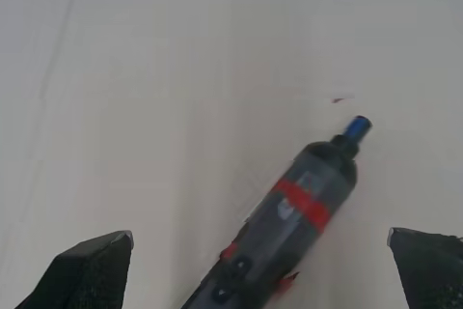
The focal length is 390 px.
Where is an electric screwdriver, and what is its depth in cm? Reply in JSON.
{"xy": [292, 215], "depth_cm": 17.6}
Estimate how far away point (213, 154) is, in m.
0.205
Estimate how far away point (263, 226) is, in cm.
17.9
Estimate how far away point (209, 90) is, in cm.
22.0
